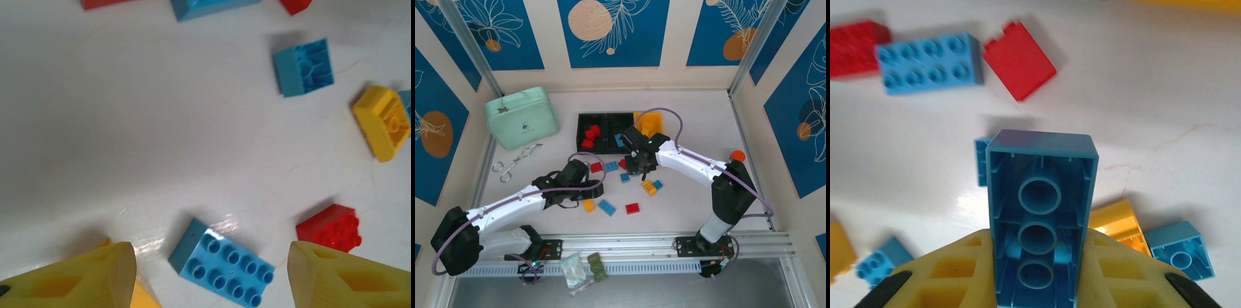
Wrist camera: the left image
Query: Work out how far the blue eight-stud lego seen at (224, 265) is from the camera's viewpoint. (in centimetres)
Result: 16.2 centimetres, roughly.
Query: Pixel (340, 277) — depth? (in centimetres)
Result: About 6.6 centimetres from the camera.
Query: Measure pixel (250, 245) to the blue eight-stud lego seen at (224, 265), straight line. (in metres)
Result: They're about 0.038 metres apart.
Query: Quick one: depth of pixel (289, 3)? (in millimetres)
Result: Depth: 187 millimetres.
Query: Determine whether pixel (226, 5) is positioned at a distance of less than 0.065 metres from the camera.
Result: No.
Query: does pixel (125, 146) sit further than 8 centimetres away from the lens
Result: Yes.
